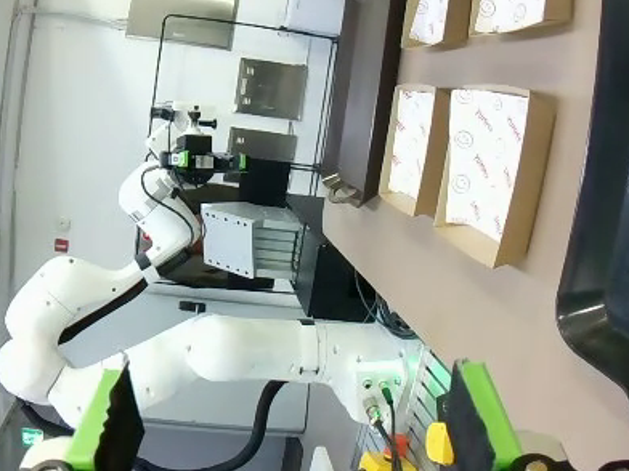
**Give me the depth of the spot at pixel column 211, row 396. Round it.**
473 centimetres

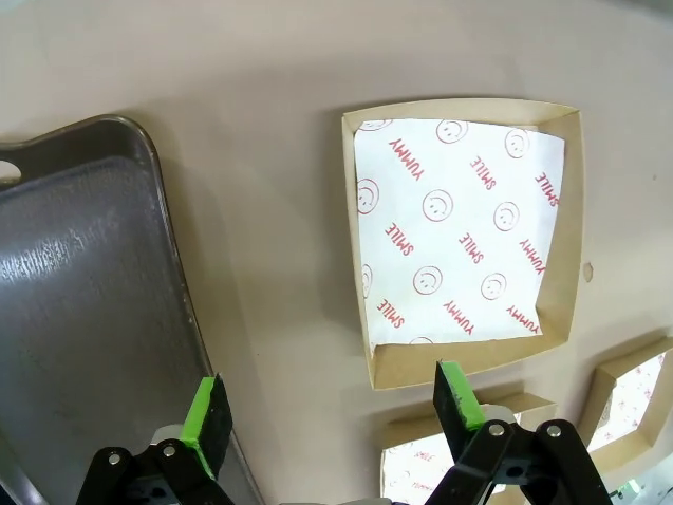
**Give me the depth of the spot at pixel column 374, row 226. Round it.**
20 centimetres

